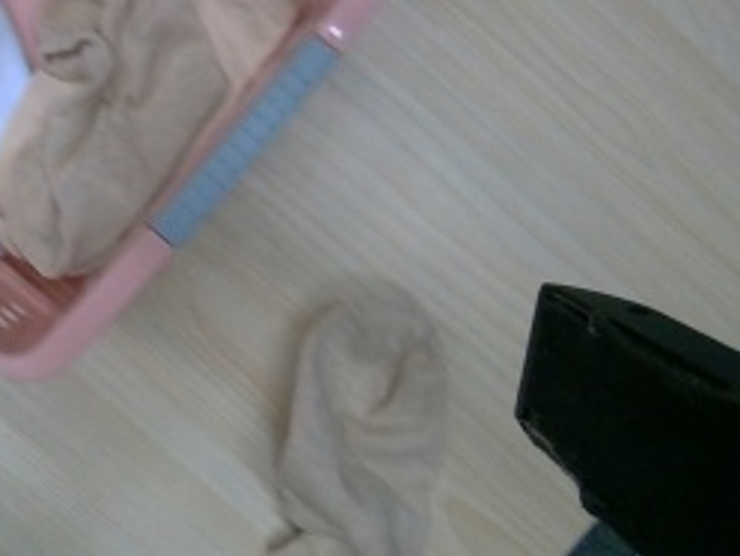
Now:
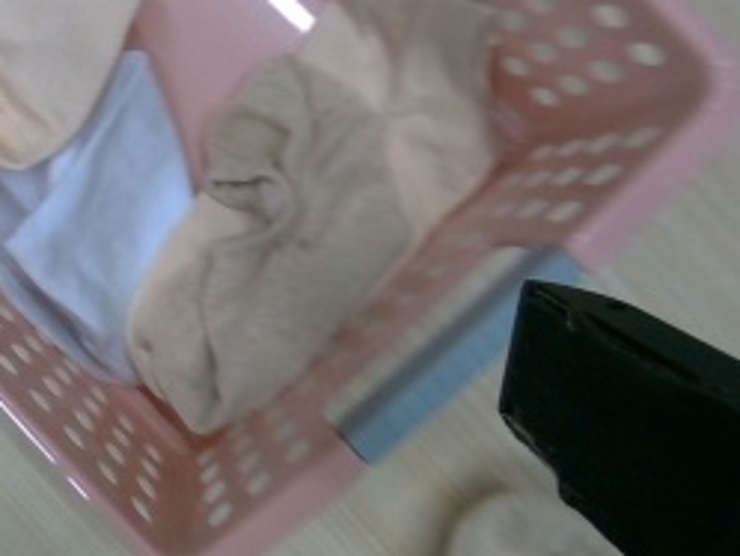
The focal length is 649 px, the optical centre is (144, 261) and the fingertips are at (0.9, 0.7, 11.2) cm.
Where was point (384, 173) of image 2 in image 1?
[199, 31]
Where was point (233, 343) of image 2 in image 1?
[70, 190]
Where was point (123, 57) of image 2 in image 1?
out of view
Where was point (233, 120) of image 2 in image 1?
[57, 1]
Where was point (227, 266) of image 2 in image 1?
[60, 124]
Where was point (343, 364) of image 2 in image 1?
[168, 192]
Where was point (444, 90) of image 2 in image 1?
out of view
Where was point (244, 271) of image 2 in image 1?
[76, 126]
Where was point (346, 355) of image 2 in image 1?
[173, 186]
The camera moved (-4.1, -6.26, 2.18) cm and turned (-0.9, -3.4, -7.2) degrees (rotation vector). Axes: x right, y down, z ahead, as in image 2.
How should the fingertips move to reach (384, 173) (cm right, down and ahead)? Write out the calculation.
Match in image 1: (199, 31)
Lens distortion: small
Without the rotation = (199, 31) rotated by (0.9, 3.4, 7.2) degrees = (268, 29)
Shift in y = 29 - 173 = -144 px
Pixels from centre = 29 - 261 = -232 px
Depth = (focal length · move down - pixels from centre · move ahead) / shift = (649 · (-6.26) - (-232) · 2.18) / (-144) = (-4062.74 - (-505.76)) / (-144) = -3556.98 / (-144) = 24.7 cm
Right of the camera = (x - centre x) · depth / focal length = (384 - 144) · 24.7 / 649 = 9.1 cm
Down from the camera = (y - centre y) · depth / focal length = (173 - 261) · 24.7 / 649 = -3.3 cm
From the fingertips = (right, down, depth) - fingertips = (9.1, -3.3, 24.7) - (0.9, 0.7, 11.2) = (8.2, -4.0, 13.5) cm
Would the fingertips close on that exact spot? no
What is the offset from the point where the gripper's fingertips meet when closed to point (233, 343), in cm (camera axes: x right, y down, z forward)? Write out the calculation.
Match in image 1: (70, 190)
Lens distortion: small
Without the rotation = (70, 190) rotated by (0.9, 3.4, 7.2) degrees = (119, 174)
Shift in y = 174 - 343 = -169 px
Pixels from centre = 174 - 261 = -87 px
Depth = (focal length · move down - pixels from centre · move ahead) / shift = (649 · (-6.26) - (-87) · 2.18) / (-169) = (-4062.74 - (-189.66)) / (-169) = -3873.08 / (-169) = 22.9 cm
Right of the camera = (x - centre x) · depth / focal length = (233 - 144) · 22.9 / 649 = 3.1 cm
Down from the camera = (y - centre y) · depth / focal length = (343 - 261) · 22.9 / 649 = 2.9 cm
From the fingertips = (right, down, depth) - fingertips = (3.1, 2.9, 22.9) - (0.9, 0.7, 11.2) = (2.2, 2.2, 11.7) cm
Would the fingertips close on that exact spot? no
